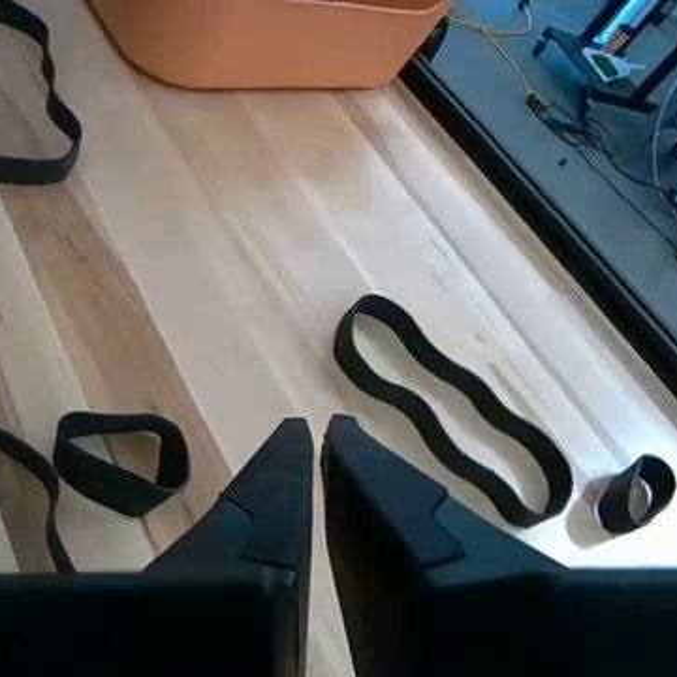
sideways offset the orange basket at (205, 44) vs gripper
(Unit: metres) Answer in JSON. Positive means right. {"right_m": -0.047}
Along the tool's pointing axis, how far past the tip is the orange basket, in metres? Answer in JSON. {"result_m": 0.308}
